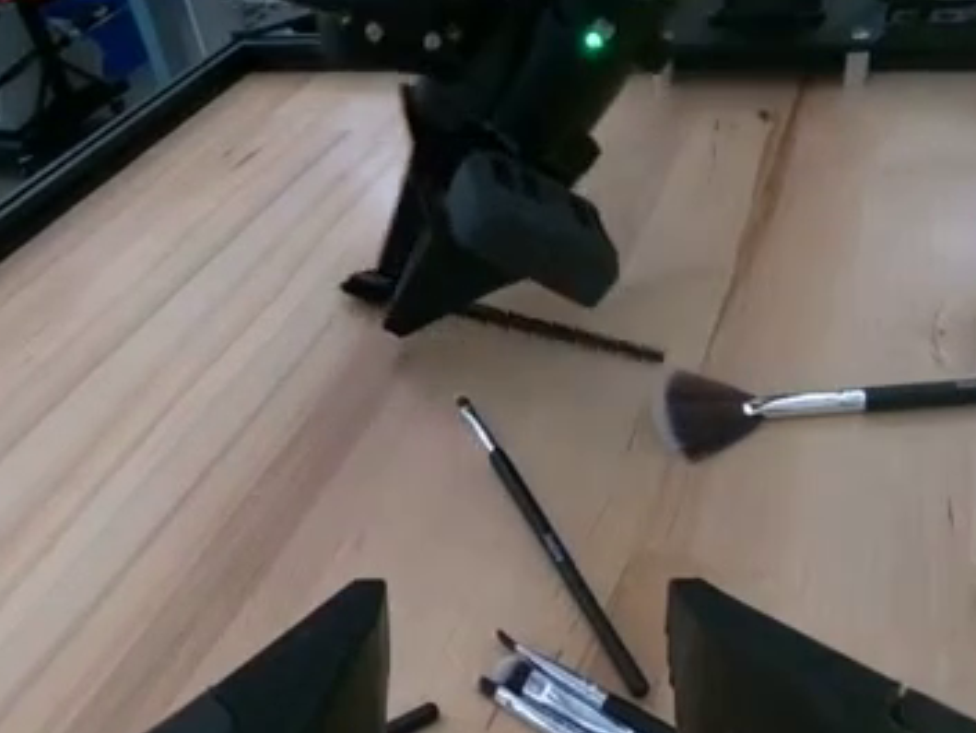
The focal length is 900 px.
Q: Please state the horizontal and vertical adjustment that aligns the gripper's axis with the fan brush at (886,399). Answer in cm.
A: right: 13.7 / down: 2.5
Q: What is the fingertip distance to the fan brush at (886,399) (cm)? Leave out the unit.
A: 24.0
